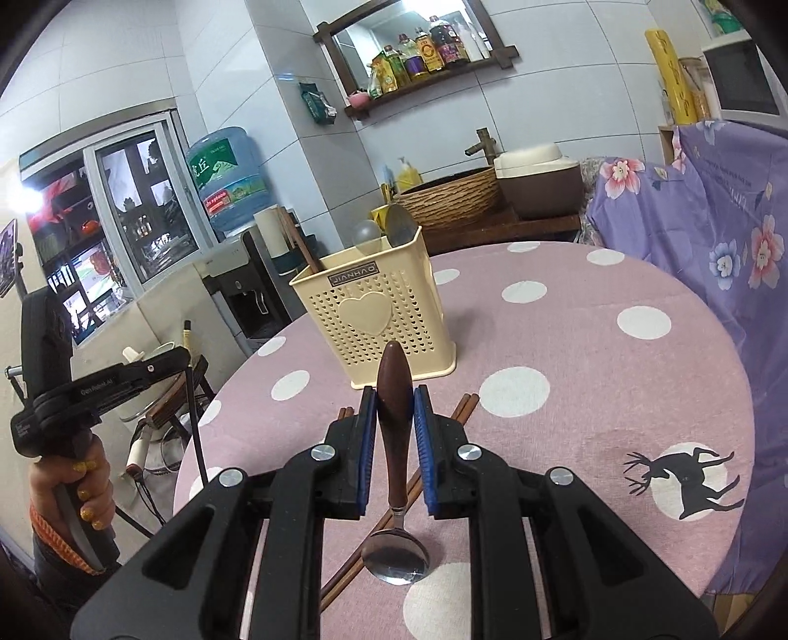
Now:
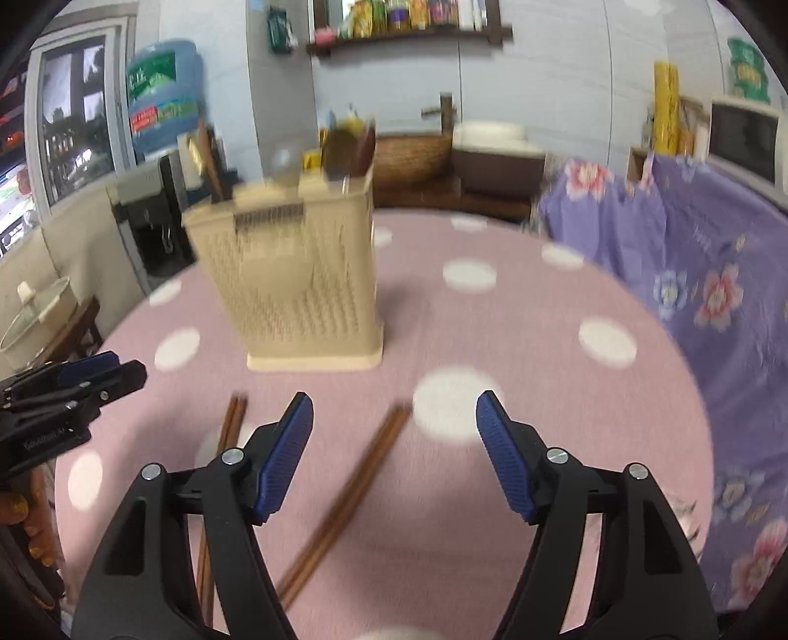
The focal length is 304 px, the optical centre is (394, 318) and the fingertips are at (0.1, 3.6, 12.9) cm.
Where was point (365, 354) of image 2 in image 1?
[442, 366]
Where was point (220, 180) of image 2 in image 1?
[307, 247]
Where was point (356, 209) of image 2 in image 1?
[410, 260]
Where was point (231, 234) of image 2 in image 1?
[328, 288]
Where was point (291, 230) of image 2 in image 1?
[370, 280]
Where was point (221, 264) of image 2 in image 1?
[324, 312]
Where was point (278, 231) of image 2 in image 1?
[361, 281]
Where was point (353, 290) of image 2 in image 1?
[423, 319]
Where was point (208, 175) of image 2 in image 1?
[296, 245]
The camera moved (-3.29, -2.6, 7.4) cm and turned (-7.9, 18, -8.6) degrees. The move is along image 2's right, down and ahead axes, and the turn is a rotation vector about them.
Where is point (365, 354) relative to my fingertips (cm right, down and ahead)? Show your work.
Same point in image 1: (442, 366)
Lens distortion: small
Without the rotation = (442, 366) rotated by (7.9, -18, 8.6) degrees = (341, 323)
Disparity in y = 323 - 354 = -31 px
Pixels from centre = 323 - 318 = 5 px
Depth = (focal length * move down - pixels from centre * move ahead) / disparity = (304 * (-2.6) - 5 * 7.4) / (-31) = (-790.4 - 37) / (-31) = -827.4 / (-31) = 26.7 cm
Right of the camera = (x - centre x) * depth / focal length = (365 - 394) * 26.7 / 304 = -2.5 cm
Down from the camera = (y - centre y) * depth / focal length = (354 - 318) * 26.7 / 304 = 3.2 cm
Offset = (right, down, depth) - fingertips = (-2.5, 3.2, 26.7) - (0.1, 3.6, 12.9) = (-2.6, -0.4, 13.8) cm
If I closed now, would that point be between the fingertips? no
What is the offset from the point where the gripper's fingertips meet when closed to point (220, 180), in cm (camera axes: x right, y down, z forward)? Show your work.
Same point in image 1: (307, 247)
Lens distortion: too large to triangulate
Depth by eye ≈ 21.2 cm
Right of the camera ≈ -15.1 cm
Down from the camera ≈ -11.9 cm
Offset = (right, down, depth) - fingertips = (-15.1, -11.9, 21.2) - (0.1, 3.6, 12.9) = (-15.2, -15.5, 8.3) cm
If I closed now, would that point be between the fingertips? no
